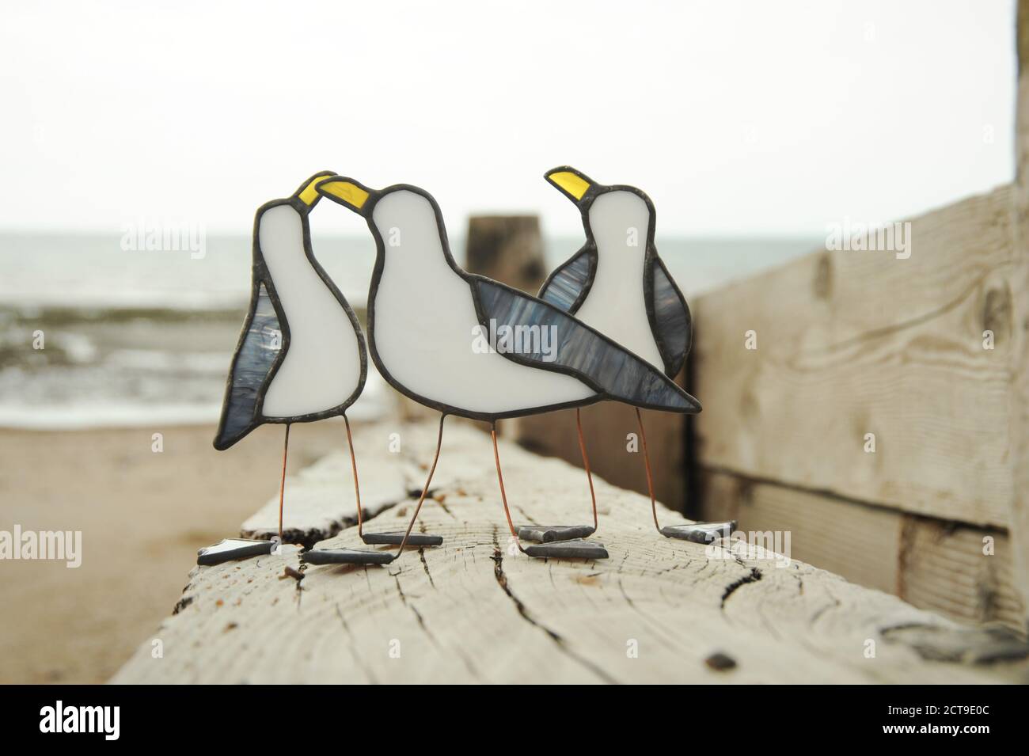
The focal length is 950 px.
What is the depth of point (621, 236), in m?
0.372
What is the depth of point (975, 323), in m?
0.355
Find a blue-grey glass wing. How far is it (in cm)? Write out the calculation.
Position in the image: (576, 350)
Opposite edges: (469, 280), (698, 412)
Span in the image = sqrt((698 - 469)**2 + (412 - 280)**2) = 264 px
Actual span ~ 9.4 cm
Distance from the camera = focal length * actual span / span in the image = 950 * 9.4 / 264 = 33.8 cm
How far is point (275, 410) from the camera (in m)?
0.345
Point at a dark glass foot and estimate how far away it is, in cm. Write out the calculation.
Position in the image: (346, 556)
Opposite edges: (301, 556), (395, 557)
Span in the image = sqrt((395 - 301)**2 + (557 - 556)**2) = 94 px
Actual span ~ 3.2 cm
Distance from the camera = focal length * actual span / span in the image = 950 * 3.2 / 94 = 32.3 cm
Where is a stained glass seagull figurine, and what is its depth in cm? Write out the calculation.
Position in the image: (453, 327)
Opposite edges: (317, 188), (604, 549)
Span in the image = sqrt((604 - 317)**2 + (549 - 188)**2) = 461 px
Actual span ~ 16.5 cm
Distance from the camera = focal length * actual span / span in the image = 950 * 16.5 / 461 = 34.0 cm
